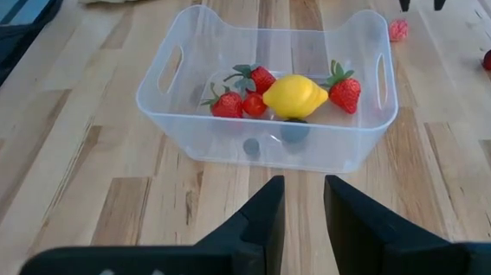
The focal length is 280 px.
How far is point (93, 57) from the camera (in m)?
0.361
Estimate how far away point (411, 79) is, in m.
0.324
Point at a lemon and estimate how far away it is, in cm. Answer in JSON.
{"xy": [294, 96], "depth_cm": 26.7}
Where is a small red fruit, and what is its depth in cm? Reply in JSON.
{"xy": [254, 105], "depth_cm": 28.5}
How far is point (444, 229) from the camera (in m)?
0.232
